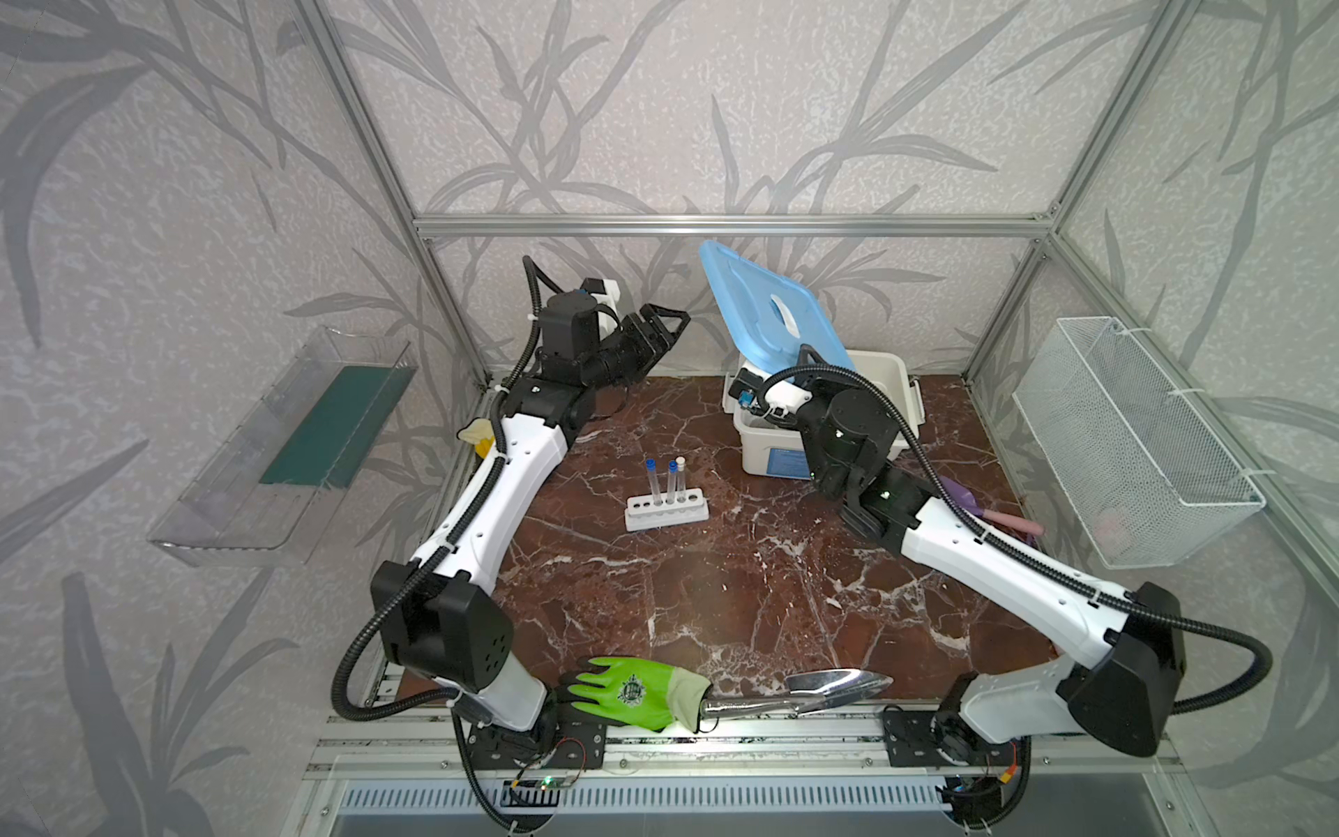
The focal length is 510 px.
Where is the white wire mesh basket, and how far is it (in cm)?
(1139, 489), 78.6 cm
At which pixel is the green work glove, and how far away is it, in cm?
(663, 697), 78.6 cm
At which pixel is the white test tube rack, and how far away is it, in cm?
(644, 511), 96.6 cm
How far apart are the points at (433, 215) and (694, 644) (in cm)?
91.2
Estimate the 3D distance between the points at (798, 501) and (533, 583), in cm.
52.2
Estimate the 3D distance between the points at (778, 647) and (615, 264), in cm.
79.2
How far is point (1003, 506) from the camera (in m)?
1.025
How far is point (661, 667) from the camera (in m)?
0.818
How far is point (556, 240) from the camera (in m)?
1.014
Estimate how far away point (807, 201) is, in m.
0.964
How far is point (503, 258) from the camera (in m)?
1.049
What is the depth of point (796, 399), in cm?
63.2
